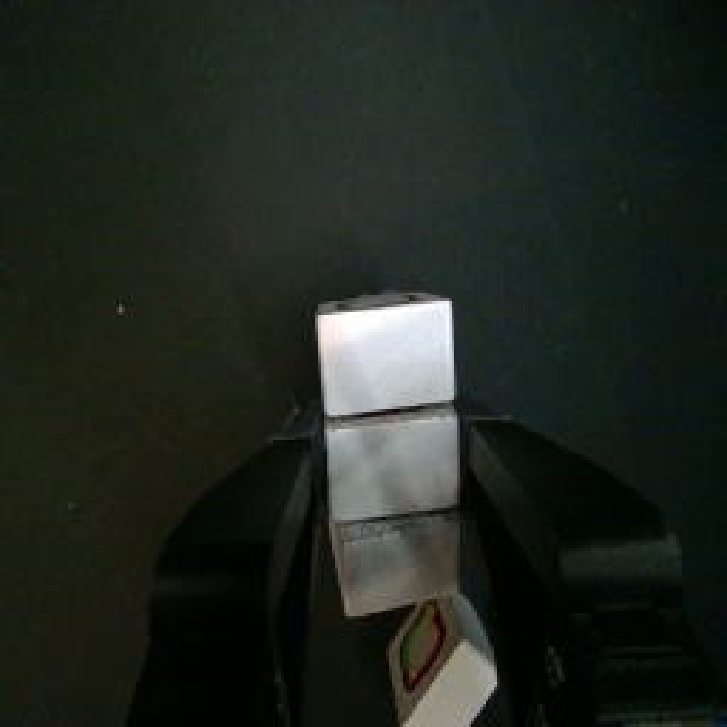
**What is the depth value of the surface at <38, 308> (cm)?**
16.7 cm

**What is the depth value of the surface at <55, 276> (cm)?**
16.7 cm

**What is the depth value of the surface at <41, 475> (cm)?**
17.1 cm

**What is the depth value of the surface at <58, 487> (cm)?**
17.2 cm

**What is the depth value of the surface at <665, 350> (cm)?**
19.3 cm

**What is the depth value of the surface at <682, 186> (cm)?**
18.8 cm

